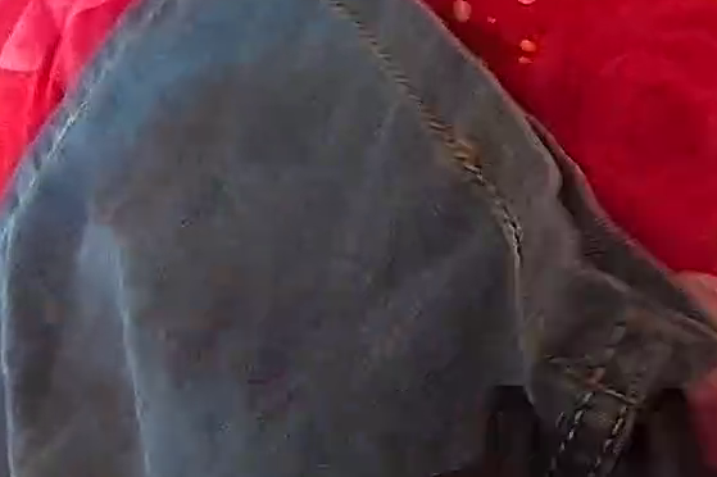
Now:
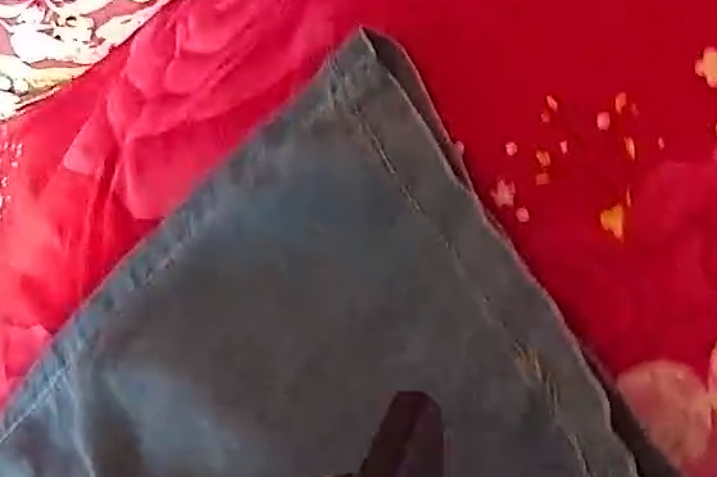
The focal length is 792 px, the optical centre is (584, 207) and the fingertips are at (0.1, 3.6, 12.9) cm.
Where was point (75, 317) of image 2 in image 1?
out of view
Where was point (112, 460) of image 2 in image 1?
[27, 389]
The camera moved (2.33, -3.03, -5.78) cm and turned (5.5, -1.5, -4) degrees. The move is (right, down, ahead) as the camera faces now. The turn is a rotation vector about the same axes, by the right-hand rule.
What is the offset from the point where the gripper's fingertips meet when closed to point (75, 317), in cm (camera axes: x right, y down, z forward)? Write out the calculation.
Same point in image 1: out of view, so can't triangulate
Estimated depth ≈ 27.1 cm
Right of the camera ≈ -20.7 cm
Down from the camera ≈ 4.5 cm
Offset = (right, down, depth) − fingertips = (-20.7, 4.5, 27.1) − (0.1, 3.6, 12.9) = (-20.8, 0.9, 14.2) cm
Between the fingers? no
